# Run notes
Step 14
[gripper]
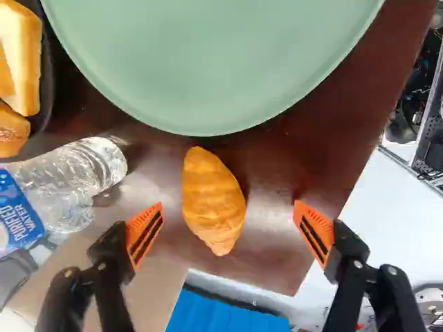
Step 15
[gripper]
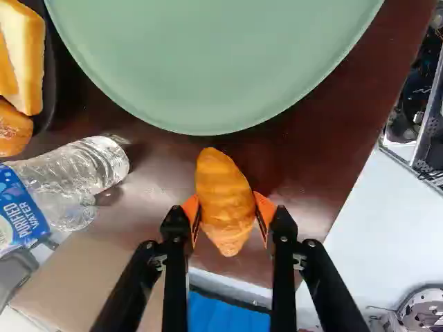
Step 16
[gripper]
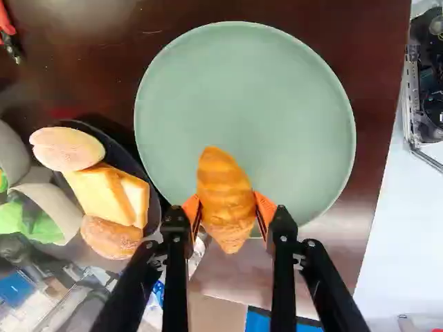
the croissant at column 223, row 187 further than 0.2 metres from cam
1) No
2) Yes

1

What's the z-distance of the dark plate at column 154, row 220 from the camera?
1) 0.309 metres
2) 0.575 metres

1

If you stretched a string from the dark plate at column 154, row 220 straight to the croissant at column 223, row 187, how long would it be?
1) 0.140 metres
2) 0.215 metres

2

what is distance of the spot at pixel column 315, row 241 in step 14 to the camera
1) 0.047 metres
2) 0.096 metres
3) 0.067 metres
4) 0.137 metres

4

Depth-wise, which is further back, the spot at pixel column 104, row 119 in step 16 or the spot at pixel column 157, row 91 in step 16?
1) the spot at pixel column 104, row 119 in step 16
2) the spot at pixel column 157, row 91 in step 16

1

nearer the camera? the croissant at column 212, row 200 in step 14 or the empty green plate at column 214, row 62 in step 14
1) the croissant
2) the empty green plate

2

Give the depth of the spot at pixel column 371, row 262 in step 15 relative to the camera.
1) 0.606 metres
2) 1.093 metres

2

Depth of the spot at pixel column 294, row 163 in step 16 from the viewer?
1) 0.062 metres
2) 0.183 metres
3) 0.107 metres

2

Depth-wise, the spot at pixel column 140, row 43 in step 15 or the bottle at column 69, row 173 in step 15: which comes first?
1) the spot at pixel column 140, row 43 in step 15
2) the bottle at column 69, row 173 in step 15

1

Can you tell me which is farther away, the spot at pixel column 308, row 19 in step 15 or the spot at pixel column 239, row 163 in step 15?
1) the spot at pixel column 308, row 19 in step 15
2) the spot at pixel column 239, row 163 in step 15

2

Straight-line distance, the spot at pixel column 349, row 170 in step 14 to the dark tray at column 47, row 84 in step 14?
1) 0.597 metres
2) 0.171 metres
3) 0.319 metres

3

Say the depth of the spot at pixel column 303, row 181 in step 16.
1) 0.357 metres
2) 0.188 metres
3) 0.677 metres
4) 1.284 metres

2

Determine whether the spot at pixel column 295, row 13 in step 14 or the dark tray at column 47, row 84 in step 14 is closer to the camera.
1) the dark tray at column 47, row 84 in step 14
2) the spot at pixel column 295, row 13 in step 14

2

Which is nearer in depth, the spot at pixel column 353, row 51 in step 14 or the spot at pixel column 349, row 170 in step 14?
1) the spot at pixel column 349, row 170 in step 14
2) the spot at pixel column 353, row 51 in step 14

2

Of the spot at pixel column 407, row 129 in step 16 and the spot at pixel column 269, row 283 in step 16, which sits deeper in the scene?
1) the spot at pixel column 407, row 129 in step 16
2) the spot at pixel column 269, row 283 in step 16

1

